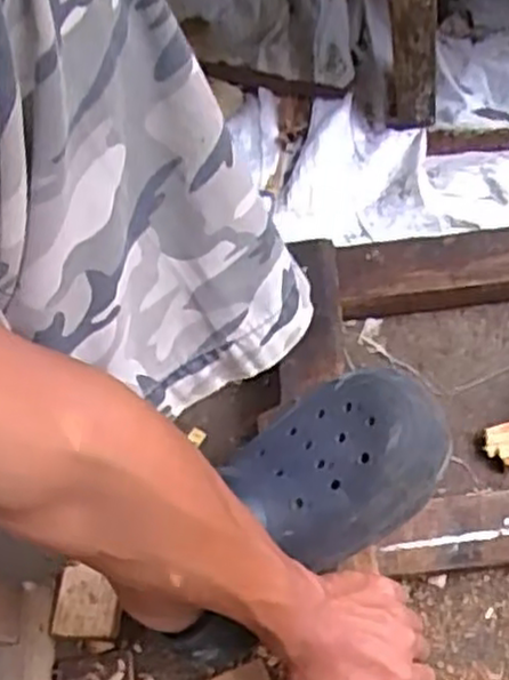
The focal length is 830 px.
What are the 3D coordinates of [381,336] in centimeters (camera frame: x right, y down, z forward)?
(12.8, -0.1, 82.2)

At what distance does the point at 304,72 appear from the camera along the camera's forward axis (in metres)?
0.960

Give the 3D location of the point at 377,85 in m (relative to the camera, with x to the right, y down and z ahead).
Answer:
(0.135, -0.267, 0.916)

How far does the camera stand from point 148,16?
0.336m

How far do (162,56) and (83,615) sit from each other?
0.547 meters

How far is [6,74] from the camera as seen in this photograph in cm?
28.8

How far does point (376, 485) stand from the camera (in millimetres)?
523

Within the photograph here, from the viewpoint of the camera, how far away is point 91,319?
375mm

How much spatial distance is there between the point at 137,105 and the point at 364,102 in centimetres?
60.2

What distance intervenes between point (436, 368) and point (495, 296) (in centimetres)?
9.1

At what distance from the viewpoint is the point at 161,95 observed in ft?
1.154

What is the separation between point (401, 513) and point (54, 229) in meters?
0.324

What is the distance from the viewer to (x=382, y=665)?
529 millimetres

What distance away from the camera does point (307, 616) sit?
0.506 metres

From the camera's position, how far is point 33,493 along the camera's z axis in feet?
1.101

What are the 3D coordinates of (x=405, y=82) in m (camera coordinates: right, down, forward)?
(0.154, -0.252, 0.853)

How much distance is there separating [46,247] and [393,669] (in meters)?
0.364
